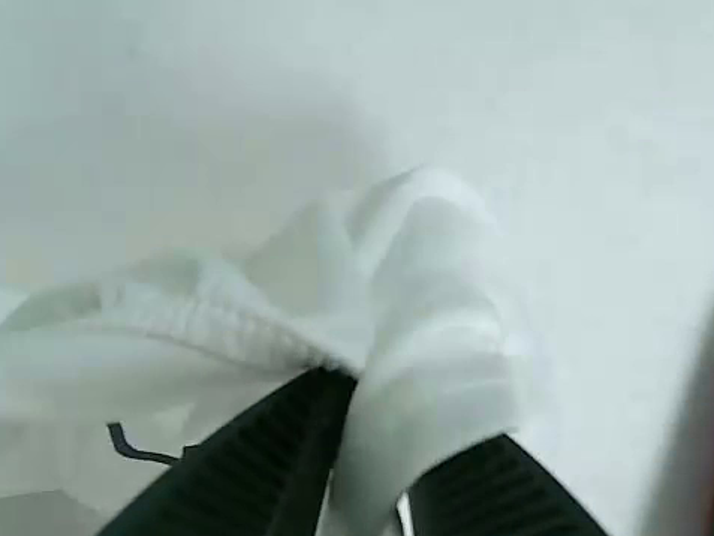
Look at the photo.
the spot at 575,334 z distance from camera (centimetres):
27.2
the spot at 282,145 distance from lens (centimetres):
28.9
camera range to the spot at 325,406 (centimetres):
12.1
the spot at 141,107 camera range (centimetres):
29.3
